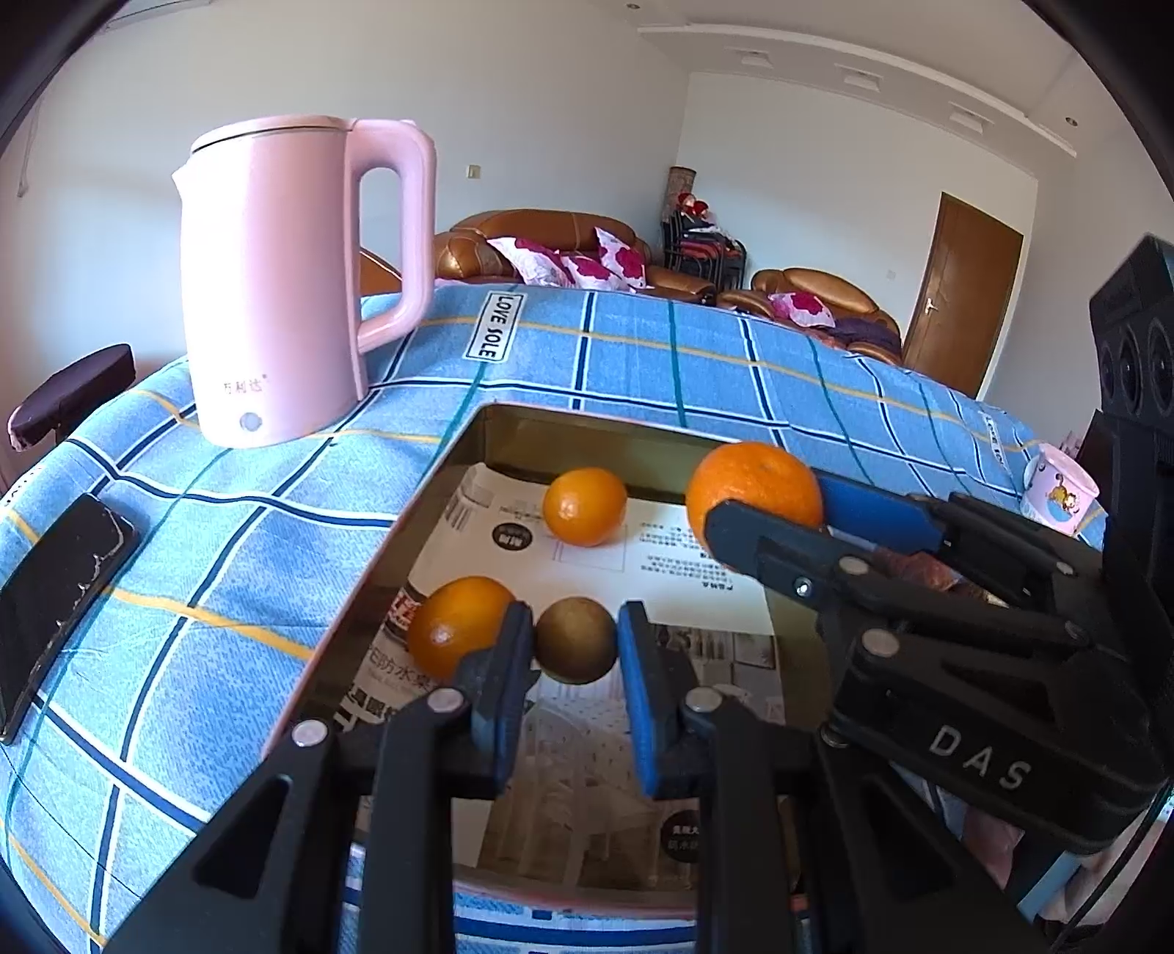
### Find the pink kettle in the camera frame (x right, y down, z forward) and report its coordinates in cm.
(-18.1, -9.8, 22.0)

